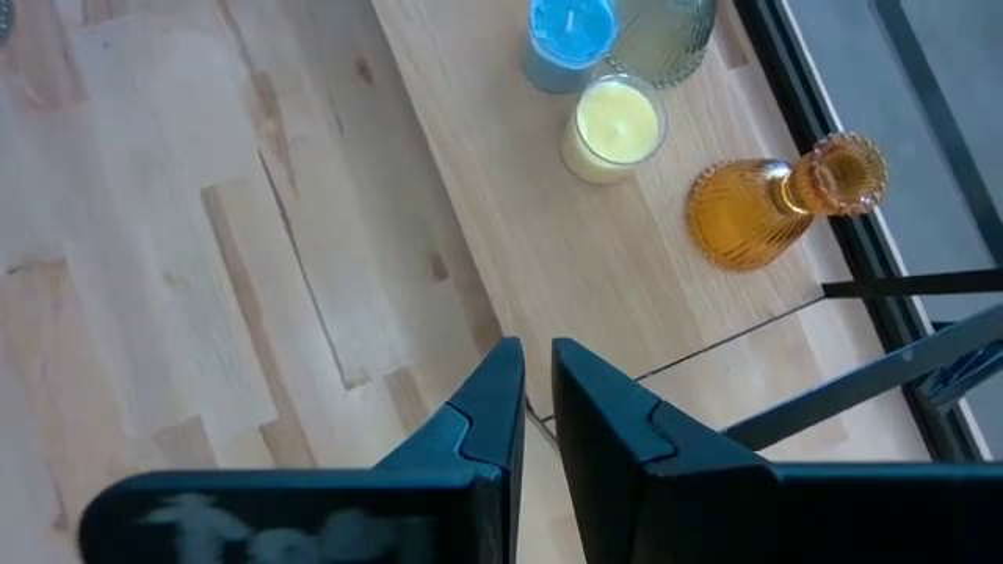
**Find the yellow candle in the camera frame (x right, y up, z backward) and report its coordinates in centimeters.**
[6.2, 7.7, -27.3]

